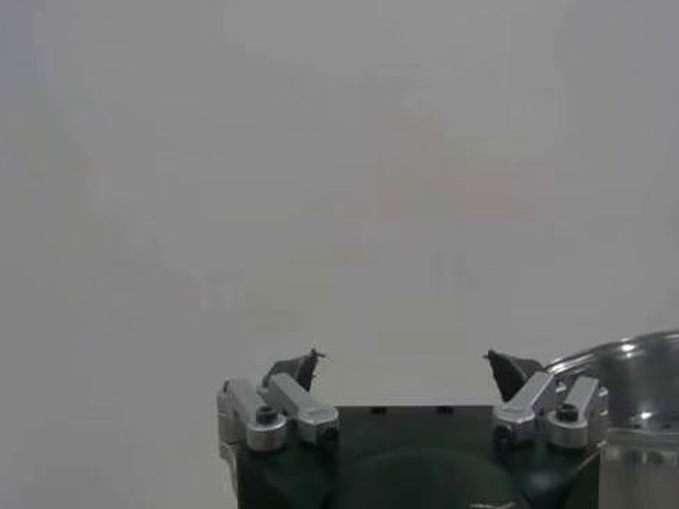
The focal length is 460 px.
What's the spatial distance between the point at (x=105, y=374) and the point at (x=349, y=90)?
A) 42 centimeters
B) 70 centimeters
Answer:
A) 42 centimeters
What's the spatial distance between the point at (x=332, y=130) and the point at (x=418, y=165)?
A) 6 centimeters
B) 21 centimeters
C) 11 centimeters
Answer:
C) 11 centimeters
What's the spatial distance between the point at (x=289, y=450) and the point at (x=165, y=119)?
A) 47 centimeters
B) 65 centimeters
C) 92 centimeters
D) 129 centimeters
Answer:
A) 47 centimeters
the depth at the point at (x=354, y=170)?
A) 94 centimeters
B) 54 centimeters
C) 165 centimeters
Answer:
B) 54 centimeters
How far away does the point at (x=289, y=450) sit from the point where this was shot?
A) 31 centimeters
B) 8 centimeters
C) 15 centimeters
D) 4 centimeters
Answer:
C) 15 centimeters
